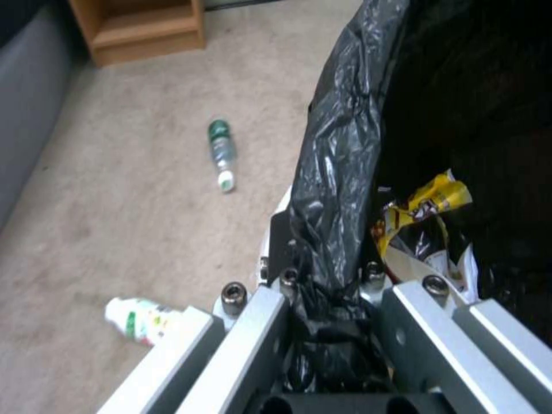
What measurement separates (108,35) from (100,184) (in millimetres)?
547

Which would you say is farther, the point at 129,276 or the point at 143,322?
the point at 129,276

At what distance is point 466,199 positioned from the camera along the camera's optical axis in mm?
226

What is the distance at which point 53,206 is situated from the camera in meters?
0.65

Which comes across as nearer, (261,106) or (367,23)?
(367,23)

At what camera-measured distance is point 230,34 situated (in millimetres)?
1093

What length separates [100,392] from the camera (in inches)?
16.75

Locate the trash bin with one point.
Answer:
(338, 161)

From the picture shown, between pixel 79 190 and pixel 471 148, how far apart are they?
2.503 ft

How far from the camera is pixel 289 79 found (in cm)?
87.8

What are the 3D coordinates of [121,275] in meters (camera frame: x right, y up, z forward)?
(-0.289, -0.086, 0.533)

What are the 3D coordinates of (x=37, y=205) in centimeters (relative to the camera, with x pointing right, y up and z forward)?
(-55.0, 1.6, 65.2)

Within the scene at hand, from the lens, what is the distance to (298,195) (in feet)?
0.37

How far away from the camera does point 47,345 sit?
1.542 ft

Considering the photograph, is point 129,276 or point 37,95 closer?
point 129,276

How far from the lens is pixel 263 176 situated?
25.56 inches

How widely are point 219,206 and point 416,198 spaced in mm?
439

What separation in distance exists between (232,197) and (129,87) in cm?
56.0
